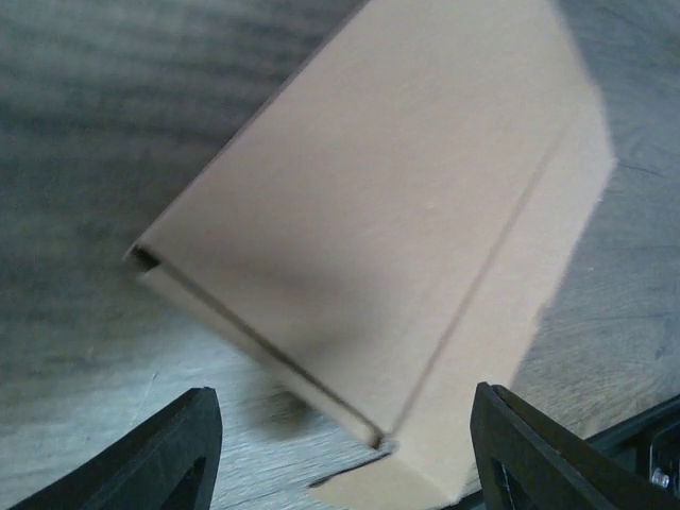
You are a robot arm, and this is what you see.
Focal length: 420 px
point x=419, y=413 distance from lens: 5.3 inches
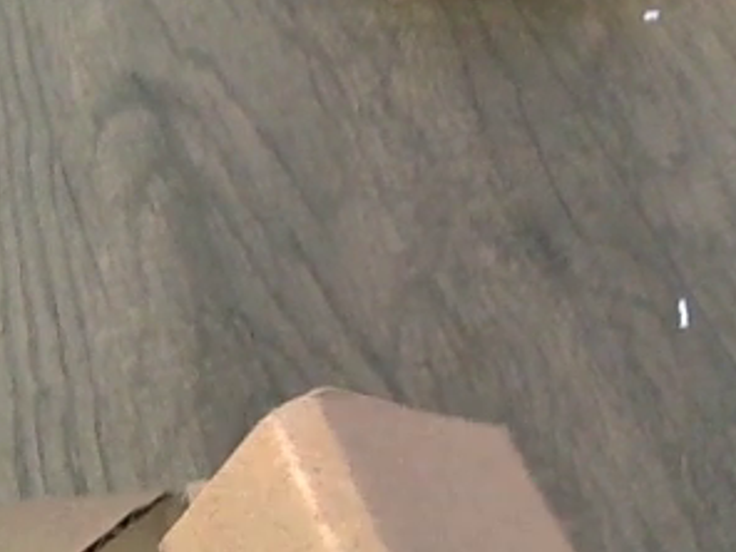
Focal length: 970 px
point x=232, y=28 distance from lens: 18.2 inches
